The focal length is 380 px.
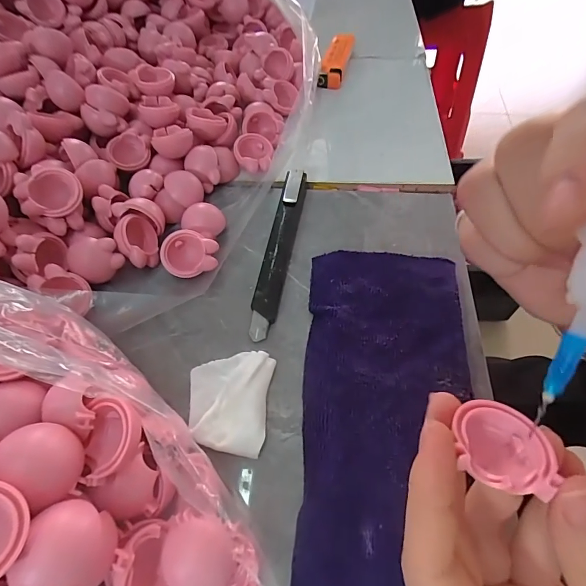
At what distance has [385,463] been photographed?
0.170 m

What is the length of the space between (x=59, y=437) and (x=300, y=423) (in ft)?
0.343

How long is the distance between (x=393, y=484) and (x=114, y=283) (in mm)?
197

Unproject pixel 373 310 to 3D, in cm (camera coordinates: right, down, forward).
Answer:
(4.6, 1.0, 21.7)

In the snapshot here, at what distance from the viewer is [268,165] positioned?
0.278 metres

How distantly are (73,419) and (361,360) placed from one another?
0.134m

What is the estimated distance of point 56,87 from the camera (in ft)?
0.883

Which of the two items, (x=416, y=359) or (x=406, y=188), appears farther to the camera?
(x=406, y=188)

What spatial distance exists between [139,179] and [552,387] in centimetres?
25.6

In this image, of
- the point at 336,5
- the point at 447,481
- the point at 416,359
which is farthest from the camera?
the point at 336,5

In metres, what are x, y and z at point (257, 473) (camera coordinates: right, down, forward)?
(-0.017, 0.085, 0.178)

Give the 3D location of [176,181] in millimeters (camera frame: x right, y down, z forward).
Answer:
(-80, -77, 259)

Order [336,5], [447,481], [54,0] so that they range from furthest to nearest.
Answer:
[336,5] > [54,0] > [447,481]

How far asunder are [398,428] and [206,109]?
0.262 meters

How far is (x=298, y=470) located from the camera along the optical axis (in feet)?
0.588

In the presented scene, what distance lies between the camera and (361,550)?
155 millimetres

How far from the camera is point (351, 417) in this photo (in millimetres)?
182

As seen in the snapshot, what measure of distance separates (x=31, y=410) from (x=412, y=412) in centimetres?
16.8

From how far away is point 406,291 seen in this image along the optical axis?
0.223 metres

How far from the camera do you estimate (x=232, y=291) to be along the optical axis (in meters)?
0.236

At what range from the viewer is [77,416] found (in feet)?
0.478

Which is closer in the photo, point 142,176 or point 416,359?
point 416,359

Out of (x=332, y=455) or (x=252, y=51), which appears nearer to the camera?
(x=332, y=455)
